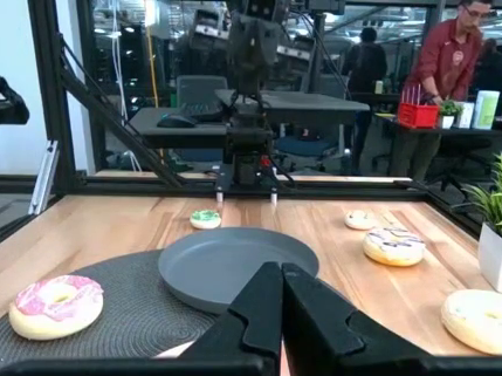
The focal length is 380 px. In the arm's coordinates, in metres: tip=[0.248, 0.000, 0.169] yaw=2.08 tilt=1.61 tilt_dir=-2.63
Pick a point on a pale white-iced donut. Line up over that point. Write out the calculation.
Pale white-iced donut: at (483, 316)
Spot straight below the gripper: below the picture
Gap right in the picture ~ 0.219 m
Gap up in the picture ~ 0.218 m
Picture right, in the arm's axes = (cos(yaw), sin(yaw)) = (cos(2.08), sin(2.08)) = (-0.487, 0.873)
Picture up, in the arm's axes = (-sin(yaw), cos(yaw)) = (-0.873, -0.487)
Move = gap right * picture right + gap up * picture up = 0.219 * (-0.487, 0.873) + 0.218 * (-0.873, -0.487) = (-0.297, 0.085) m
Goal = tip + move = (0.248, 0.000) + (-0.297, 0.085) = (-0.049, 0.085) m
Length of the move = sqrt((-0.297)**2 + 0.085**2) = 0.309 m
Lined up before the move (within 0.02 m)? 0.309 >= 0.02, so no
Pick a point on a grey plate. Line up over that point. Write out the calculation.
Grey plate: at (208, 264)
Spot straight below the gripper: below the picture
Gap right in the picture ~ -0.058 m
Gap up in the picture ~ 0.343 m
Picture right, in the arm's axes = (cos(yaw), sin(yaw)) = (cos(2.08), sin(2.08)) = (-0.487, 0.873)
Picture up, in the arm's axes = (-sin(yaw), cos(yaw)) = (-0.873, -0.487)
Move = gap right * picture right + gap up * picture up = -0.058 * (-0.487, 0.873) + 0.343 * (-0.873, -0.487) = (-0.271, -0.218) m
Goal = tip + move = (0.248, 0.000) + (-0.271, -0.218) = (-0.023, -0.218) m
Length of the move = sqrt((-0.271)**2 + (-0.218)**2) = 0.348 m
Lined up before the move (within 0.02 m)? 0.348 >= 0.02, so no
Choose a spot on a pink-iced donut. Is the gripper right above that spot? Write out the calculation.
Pink-iced donut: at (57, 306)
Spot straight below the gripper: below the picture
Gap right in the picture ~ -0.187 m
Gap up in the picture ~ 0.212 m
Picture right, in the arm's axes = (cos(yaw), sin(yaw)) = (cos(2.08), sin(2.08)) = (-0.487, 0.873)
Picture up, in the arm's axes = (-sin(yaw), cos(yaw)) = (-0.873, -0.487)
Move = gap right * picture right + gap up * picture up = -0.187 * (-0.487, 0.873) + 0.212 * (-0.873, -0.487) = (-0.094, -0.266) m
Goal = tip + move = (0.248, 0.000) + (-0.094, -0.266) = (0.154, -0.266) m
Length of the move = sqrt((-0.094)**2 + (-0.266)**2) = 0.282 m
Lined up (within 0.02 m)? 0.282 >= 0.02, so no
